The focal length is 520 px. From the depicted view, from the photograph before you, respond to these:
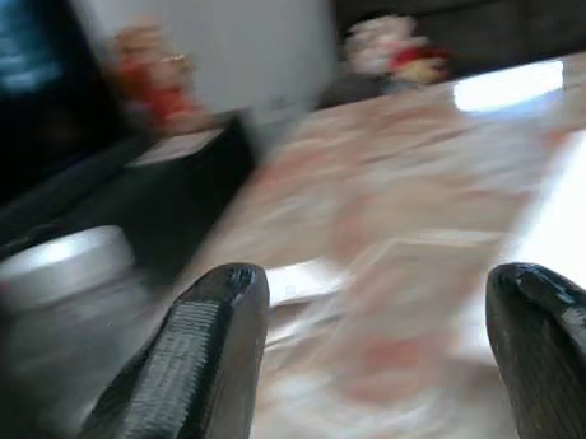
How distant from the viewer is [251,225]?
0.544 m

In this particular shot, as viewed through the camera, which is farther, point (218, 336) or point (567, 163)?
point (567, 163)

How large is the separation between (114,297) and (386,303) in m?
0.192

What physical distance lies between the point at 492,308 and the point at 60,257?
0.520 ft

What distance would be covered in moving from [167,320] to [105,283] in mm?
143

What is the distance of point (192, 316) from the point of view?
0.073m

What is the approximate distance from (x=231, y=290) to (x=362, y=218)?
0.407 meters

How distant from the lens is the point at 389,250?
408 millimetres

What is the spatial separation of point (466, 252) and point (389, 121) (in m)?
0.468

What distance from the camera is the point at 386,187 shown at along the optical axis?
535 millimetres

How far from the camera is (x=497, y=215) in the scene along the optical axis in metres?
0.410

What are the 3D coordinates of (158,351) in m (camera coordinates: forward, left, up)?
(0.067, 0.017, -0.017)

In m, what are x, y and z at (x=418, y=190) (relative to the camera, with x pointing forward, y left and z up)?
(0.504, -0.124, 0.029)

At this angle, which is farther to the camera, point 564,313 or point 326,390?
point 326,390

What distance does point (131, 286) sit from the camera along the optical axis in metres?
0.214

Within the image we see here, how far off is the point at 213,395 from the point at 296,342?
0.878 ft

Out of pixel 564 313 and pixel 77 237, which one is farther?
pixel 77 237

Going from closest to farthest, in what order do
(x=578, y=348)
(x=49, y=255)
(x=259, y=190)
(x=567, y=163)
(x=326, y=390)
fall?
(x=578, y=348), (x=49, y=255), (x=326, y=390), (x=567, y=163), (x=259, y=190)

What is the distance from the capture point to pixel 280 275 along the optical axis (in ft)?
1.306

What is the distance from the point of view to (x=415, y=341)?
30.0 centimetres

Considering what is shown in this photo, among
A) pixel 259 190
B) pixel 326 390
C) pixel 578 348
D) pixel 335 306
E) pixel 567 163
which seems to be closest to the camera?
pixel 578 348

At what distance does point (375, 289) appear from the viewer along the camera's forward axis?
361 millimetres

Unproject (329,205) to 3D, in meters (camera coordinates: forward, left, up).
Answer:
(0.536, -0.038, 0.014)
